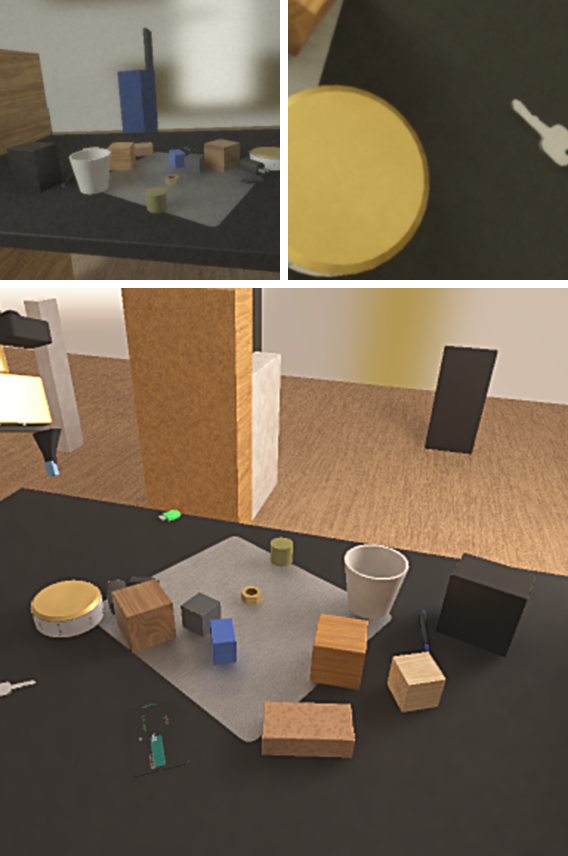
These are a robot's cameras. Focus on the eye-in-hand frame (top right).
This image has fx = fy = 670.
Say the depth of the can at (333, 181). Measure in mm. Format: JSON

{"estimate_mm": 293}

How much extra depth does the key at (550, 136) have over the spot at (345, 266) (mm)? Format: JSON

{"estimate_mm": 85}

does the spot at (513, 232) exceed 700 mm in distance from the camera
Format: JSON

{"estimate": false}

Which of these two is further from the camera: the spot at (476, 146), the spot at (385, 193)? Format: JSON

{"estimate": "spot at (476, 146)"}

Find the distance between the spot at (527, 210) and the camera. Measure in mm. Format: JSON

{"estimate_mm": 362}

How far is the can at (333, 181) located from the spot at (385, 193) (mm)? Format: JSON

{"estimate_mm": 24}

